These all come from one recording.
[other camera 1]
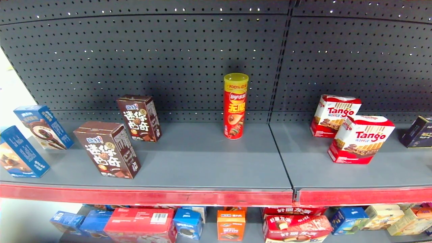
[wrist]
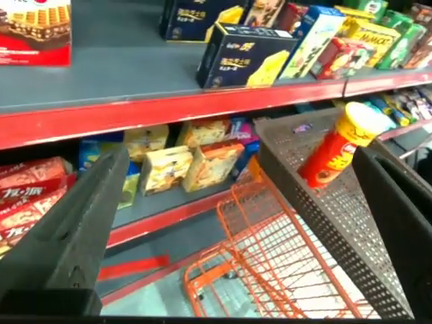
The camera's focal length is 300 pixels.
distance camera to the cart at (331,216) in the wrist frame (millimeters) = 491
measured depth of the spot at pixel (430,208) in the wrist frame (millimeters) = 88
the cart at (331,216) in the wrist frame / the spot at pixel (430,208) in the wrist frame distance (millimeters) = 430
